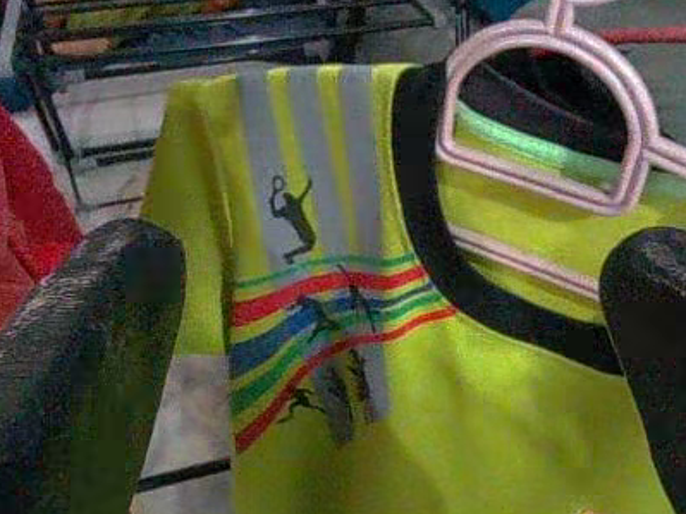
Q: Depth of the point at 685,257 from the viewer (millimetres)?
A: Close to 89 millimetres.
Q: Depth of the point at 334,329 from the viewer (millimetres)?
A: Close to 375 millimetres.
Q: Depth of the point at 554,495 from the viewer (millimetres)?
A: Close to 323 millimetres.
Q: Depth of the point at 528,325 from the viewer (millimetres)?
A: Close to 290 millimetres.
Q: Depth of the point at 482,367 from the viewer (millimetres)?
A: Close to 312 millimetres.
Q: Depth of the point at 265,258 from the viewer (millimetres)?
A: Close to 358 millimetres.
